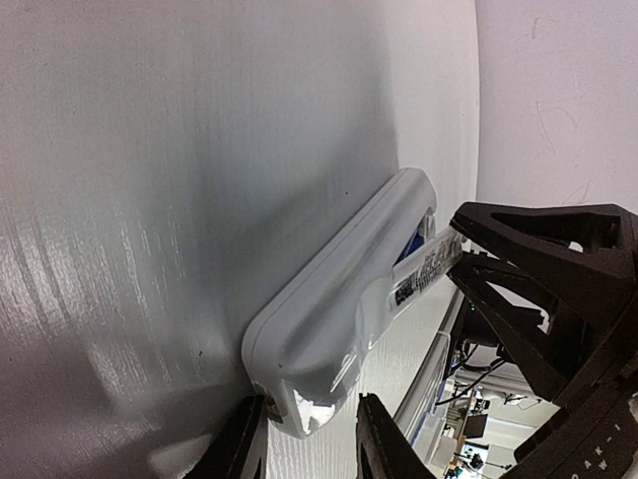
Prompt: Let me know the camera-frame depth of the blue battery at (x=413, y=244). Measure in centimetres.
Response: 14.2 cm

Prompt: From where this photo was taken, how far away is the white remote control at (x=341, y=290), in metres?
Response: 0.100 m

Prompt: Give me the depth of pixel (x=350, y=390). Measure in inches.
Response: 4.0 in

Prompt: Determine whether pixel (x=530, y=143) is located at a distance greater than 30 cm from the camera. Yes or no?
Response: Yes

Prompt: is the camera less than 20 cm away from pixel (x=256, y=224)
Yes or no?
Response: Yes

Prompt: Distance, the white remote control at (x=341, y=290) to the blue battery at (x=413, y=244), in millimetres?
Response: 55 mm

